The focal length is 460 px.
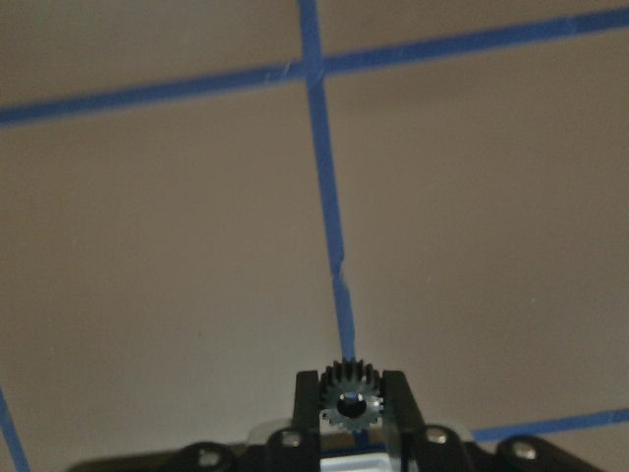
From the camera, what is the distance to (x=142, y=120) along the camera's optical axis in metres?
0.259

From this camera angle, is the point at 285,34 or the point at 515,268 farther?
the point at 515,268

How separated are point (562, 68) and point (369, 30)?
0.347 feet

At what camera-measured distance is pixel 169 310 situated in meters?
0.288

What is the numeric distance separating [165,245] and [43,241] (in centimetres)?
7.6

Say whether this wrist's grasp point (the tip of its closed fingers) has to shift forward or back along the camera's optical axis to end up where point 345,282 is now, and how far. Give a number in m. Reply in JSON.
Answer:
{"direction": "forward", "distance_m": 0.119}

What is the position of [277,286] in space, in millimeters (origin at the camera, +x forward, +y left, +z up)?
(281, 24, -31)

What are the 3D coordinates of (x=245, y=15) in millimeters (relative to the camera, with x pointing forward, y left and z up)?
(243, 38, 118)

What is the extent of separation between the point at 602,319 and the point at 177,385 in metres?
0.273

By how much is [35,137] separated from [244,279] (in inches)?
5.74

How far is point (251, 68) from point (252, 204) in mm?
75

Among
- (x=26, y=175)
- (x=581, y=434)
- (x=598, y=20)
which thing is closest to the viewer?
(x=598, y=20)

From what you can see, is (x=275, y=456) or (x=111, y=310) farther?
(x=111, y=310)

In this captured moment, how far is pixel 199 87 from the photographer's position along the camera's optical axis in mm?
253

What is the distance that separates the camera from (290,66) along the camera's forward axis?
0.817 feet

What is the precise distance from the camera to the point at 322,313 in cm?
28.5

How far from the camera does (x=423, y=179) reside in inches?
10.31

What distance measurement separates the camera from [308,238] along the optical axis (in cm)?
27.3

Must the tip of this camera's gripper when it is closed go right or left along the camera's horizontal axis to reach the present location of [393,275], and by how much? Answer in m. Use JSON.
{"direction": "right", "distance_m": 0.035}

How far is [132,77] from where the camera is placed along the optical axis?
253 mm

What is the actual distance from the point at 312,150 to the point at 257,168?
3.3 cm

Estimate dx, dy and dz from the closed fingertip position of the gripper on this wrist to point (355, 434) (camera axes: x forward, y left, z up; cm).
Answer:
(14.4, -1.4, -7.4)

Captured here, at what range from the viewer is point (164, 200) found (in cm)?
27.0

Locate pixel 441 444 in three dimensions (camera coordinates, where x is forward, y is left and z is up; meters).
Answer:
(0.105, -0.029, -0.048)

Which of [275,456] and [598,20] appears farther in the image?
[598,20]

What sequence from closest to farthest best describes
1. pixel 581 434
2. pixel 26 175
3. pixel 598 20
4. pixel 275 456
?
pixel 275 456, pixel 598 20, pixel 26 175, pixel 581 434

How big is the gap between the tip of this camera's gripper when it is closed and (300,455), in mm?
57
